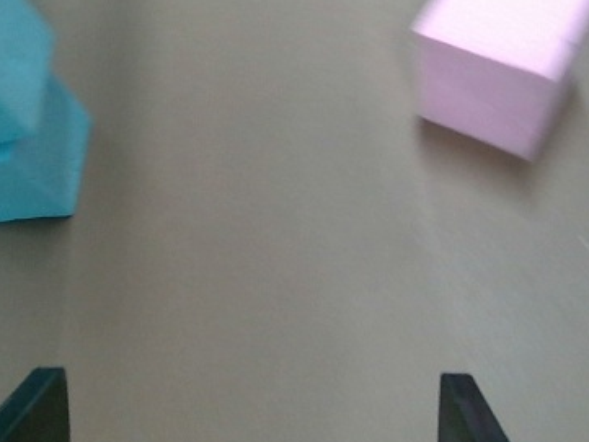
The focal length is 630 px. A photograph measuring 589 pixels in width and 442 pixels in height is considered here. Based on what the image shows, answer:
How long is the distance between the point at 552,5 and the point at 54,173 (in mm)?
252

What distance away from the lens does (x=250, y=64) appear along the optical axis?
0.357m

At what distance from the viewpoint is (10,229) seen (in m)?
0.342

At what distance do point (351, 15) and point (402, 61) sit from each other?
0.047 meters

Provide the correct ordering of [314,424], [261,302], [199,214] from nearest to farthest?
[314,424] < [261,302] < [199,214]

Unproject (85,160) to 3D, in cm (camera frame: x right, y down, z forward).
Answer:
(-11.7, -3.4, 35.2)

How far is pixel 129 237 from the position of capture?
1.066 ft

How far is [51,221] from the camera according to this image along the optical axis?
0.339 meters

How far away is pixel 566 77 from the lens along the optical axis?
29.5 cm

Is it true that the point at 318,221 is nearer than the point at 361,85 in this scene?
Yes

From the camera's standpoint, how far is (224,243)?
12.26 inches

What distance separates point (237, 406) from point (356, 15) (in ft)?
0.728

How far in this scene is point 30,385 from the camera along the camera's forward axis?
14.2cm

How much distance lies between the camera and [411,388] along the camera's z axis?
0.266 m

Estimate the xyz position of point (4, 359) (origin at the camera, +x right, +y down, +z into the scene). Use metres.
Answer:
(-0.139, 0.066, 0.309)

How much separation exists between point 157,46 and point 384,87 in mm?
144

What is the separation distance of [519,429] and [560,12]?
0.565 feet

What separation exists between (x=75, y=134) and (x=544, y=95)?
24.3 cm

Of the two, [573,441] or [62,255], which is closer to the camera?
[573,441]

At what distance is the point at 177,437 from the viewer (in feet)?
0.909

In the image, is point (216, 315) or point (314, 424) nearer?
point (314, 424)

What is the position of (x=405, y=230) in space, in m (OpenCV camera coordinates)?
(0.052, 0.004, 0.295)

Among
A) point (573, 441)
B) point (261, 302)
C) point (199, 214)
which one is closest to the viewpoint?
point (573, 441)
